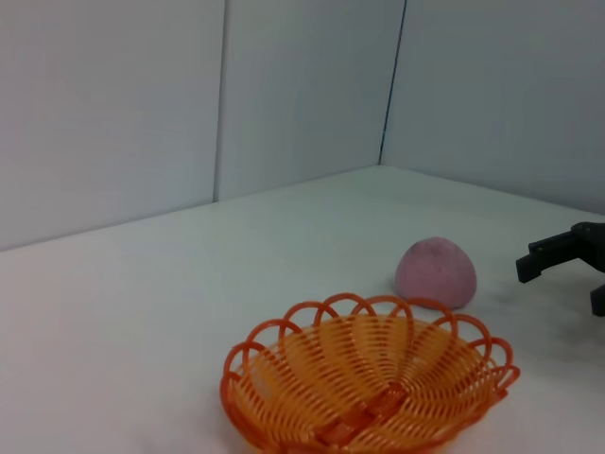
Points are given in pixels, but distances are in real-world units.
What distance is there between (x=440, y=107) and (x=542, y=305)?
1.432 feet

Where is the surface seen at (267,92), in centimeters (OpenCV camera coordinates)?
(-3.2, -15.3, 64.3)

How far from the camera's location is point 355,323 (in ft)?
1.14

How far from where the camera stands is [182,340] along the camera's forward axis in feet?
1.19

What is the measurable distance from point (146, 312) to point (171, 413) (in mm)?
110

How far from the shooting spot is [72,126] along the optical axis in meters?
0.47

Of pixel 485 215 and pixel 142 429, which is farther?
pixel 485 215

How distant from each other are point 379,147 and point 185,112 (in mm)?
405

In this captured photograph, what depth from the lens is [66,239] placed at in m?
0.49

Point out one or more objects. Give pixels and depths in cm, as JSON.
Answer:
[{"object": "basket", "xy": [370, 382], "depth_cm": 32.4}]

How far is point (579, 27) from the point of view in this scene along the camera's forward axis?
2.361 ft

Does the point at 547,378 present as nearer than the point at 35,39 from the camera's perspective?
Yes

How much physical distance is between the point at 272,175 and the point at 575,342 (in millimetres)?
392

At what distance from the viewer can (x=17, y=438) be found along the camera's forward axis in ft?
0.88

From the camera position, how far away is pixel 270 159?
0.69m

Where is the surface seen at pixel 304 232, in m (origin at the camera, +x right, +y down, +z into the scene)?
(0.009, 0.003, 0.575)

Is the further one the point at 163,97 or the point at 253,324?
the point at 163,97

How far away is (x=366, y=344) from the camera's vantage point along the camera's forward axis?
1.138 ft
